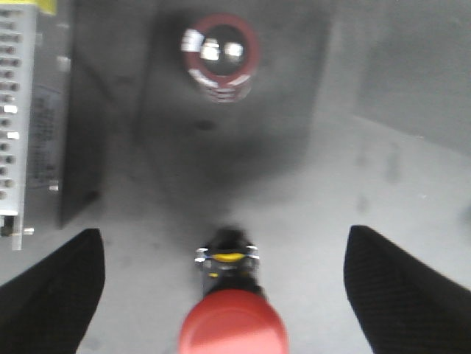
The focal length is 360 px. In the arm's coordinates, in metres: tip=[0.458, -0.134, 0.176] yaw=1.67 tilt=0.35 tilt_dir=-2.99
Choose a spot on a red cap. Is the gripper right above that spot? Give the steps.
Red cap: at (232, 321)
Where the gripper would land: (226, 210)
Offset right in the picture ≈ 0.002 m
Offset up in the picture ≈ -0.025 m
Picture right, in the arm's axes = (cos(yaw), sin(yaw)) = (cos(1.67), sin(1.67)) = (-0.099, 0.995)
Picture up, in the arm's axes = (-sin(yaw), cos(yaw)) = (-0.995, -0.099)
Move = offset right · picture right + offset up · picture up = 0.002 · (-0.099, 0.995) + (-0.025) · (-0.995, -0.099) = (0.025, 0.004) m
Target = tip + move = (0.458, -0.134) + (0.025, 0.004) = (0.483, -0.130) m
Length of the move = √(0.025² + 0.004²) = 0.025 m
Lined up (within 0.02 m)? 0.025 ≥ 0.02, so no
